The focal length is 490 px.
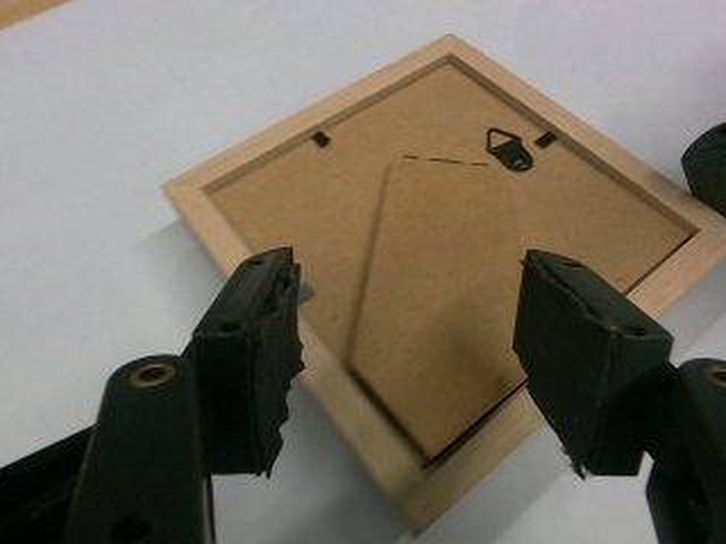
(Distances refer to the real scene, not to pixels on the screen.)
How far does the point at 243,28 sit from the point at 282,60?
0.03 meters

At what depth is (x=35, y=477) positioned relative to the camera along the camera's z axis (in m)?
0.06

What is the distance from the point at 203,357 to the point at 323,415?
0.267 feet

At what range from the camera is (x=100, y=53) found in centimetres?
23.7

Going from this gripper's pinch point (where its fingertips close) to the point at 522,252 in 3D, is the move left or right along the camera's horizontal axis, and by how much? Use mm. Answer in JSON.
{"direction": "right", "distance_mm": 35}

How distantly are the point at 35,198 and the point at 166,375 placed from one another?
165mm

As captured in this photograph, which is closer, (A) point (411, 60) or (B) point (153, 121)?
(A) point (411, 60)

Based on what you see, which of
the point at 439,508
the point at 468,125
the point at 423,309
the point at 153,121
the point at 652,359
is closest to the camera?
the point at 652,359

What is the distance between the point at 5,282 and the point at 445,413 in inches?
6.23

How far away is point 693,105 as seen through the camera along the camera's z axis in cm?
20.4

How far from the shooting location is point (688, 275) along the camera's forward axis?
128mm

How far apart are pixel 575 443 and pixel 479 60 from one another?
0.468 ft

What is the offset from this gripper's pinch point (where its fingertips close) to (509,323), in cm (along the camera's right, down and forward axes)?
(2.7, 1.1, 1.2)

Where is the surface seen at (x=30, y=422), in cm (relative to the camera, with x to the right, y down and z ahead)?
(-9.9, 4.5, 14.6)

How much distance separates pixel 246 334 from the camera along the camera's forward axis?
0.07 m

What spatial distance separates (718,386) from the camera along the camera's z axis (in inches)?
2.44

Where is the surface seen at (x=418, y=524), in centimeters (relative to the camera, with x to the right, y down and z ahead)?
(1.2, 5.3, 10.3)

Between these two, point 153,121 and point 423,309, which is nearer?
point 423,309

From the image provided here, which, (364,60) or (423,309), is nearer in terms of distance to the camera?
(423,309)

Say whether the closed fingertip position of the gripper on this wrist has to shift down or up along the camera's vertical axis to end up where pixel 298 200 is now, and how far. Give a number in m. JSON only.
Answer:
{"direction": "up", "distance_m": 0.024}

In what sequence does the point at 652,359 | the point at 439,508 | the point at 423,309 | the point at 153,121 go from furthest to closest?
the point at 153,121 > the point at 423,309 > the point at 439,508 > the point at 652,359

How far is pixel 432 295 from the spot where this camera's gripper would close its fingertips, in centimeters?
1.9

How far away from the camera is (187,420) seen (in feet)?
0.19

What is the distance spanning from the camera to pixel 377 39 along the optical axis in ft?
0.77

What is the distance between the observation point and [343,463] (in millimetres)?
137

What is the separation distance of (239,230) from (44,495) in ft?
0.31

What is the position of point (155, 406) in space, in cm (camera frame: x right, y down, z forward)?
(-2.6, 1.7, 6.0)
